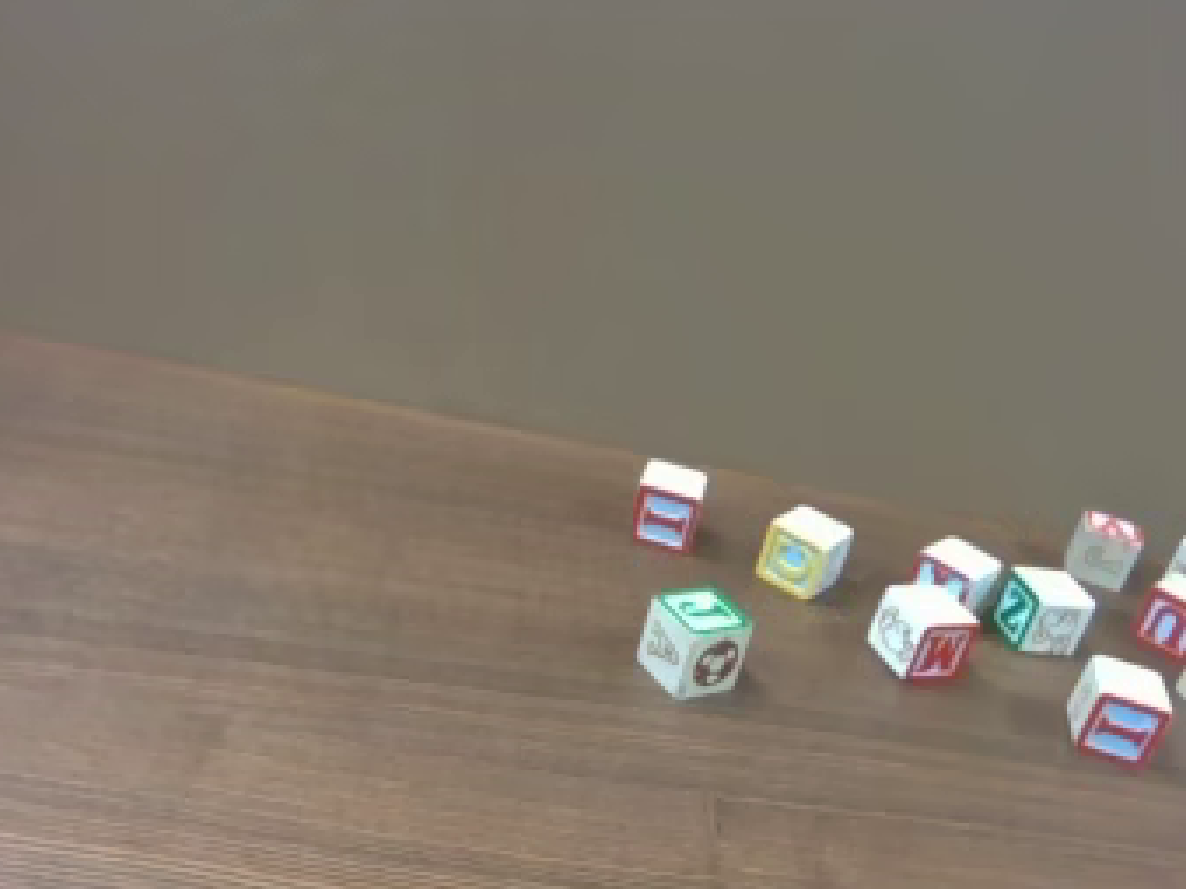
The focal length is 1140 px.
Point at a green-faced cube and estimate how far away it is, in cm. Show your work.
Location: (1040, 617)
Edges: (1001, 594), (1083, 626)
Size in pixels = √((1083 − 1001)² + (626 − 594)²) = 88 px
True size ≈ 3.9 cm
Distance = focal length × true size / size in pixels = 1140 × 3.9 / 88 = 50.5 cm
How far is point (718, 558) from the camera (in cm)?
54.2
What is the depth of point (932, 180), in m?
0.562
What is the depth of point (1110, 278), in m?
0.588
